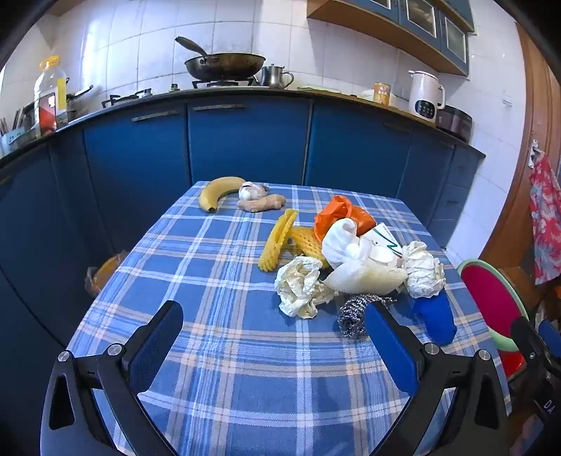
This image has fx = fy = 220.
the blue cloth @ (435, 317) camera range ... 18.6 cm
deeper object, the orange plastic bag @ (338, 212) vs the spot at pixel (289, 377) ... The orange plastic bag @ (338, 212)
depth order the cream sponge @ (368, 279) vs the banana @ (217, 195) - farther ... The banana
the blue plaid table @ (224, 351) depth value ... 18.0 cm
